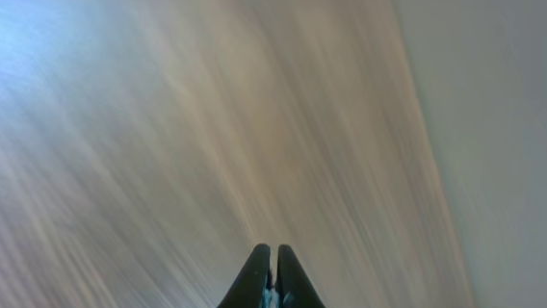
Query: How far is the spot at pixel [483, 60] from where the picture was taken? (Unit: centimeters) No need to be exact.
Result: About 43 cm.
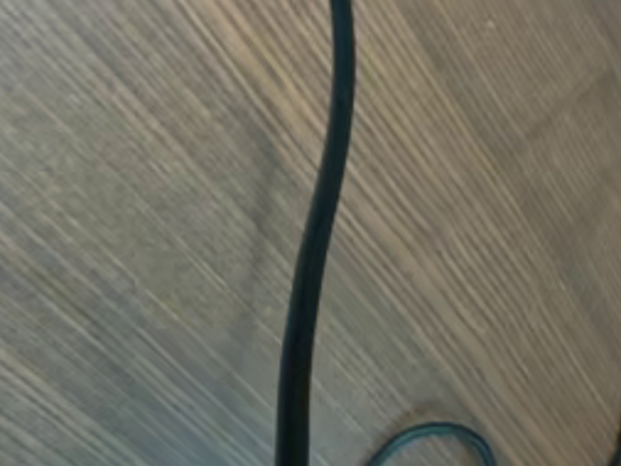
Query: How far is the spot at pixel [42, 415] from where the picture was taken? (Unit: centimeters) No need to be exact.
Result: About 20 cm.
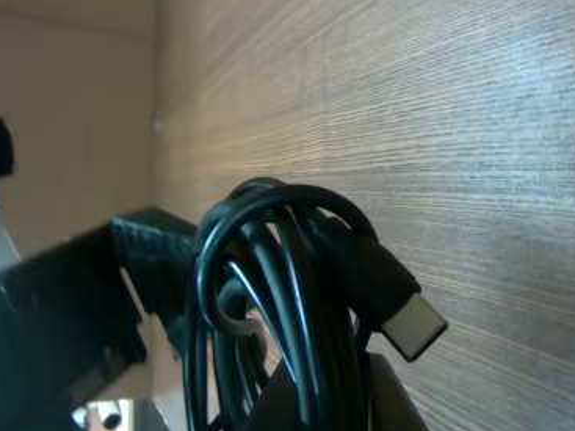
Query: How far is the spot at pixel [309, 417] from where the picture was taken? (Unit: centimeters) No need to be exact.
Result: About 8 cm.
